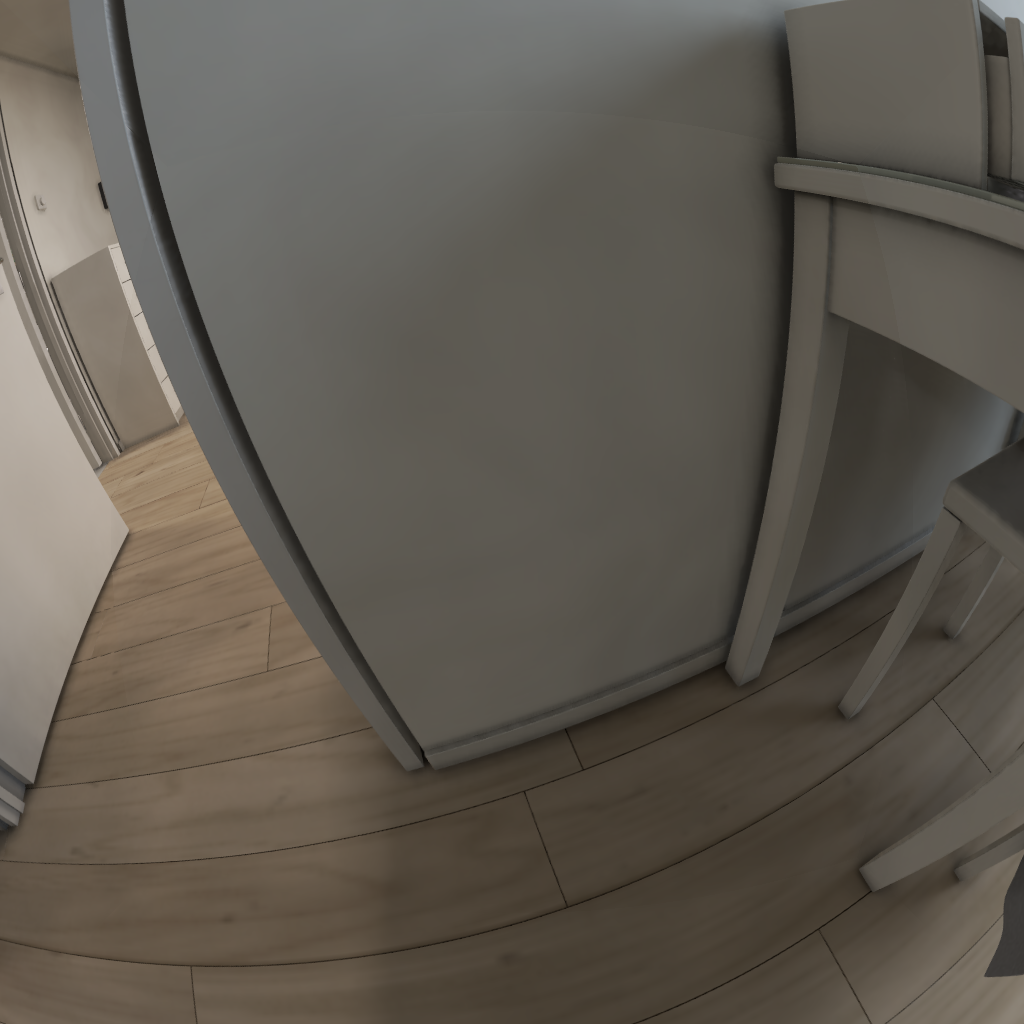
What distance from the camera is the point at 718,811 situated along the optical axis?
0.602 meters

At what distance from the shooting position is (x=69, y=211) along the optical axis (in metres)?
1.632

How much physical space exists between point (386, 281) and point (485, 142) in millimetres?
127

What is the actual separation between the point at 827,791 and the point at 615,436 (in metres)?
0.618

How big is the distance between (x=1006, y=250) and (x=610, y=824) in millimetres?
772

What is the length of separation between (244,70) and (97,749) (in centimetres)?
122.7

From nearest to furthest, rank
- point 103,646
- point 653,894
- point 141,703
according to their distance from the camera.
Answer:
point 653,894 < point 141,703 < point 103,646

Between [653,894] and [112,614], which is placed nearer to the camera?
[653,894]

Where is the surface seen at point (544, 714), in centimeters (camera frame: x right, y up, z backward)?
(4.9, -30.5, -72.7)

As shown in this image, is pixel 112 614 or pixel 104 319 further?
pixel 104 319

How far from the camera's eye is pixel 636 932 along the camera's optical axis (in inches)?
19.23

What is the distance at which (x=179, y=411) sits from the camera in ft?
7.377

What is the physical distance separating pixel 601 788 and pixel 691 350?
0.602 metres

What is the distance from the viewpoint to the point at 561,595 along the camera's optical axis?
586mm

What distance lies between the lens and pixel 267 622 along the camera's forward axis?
103.3 cm

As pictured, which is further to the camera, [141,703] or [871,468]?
[141,703]

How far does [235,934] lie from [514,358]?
879mm

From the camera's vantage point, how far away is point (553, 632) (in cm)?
62.2

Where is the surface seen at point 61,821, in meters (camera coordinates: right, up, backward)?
(-0.937, -0.644, -0.623)

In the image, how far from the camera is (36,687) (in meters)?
0.808

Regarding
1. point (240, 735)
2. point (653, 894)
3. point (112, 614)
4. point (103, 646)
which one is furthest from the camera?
point (112, 614)

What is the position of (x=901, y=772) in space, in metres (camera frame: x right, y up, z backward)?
(0.604, -0.404, -0.557)

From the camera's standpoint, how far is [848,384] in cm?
53.7
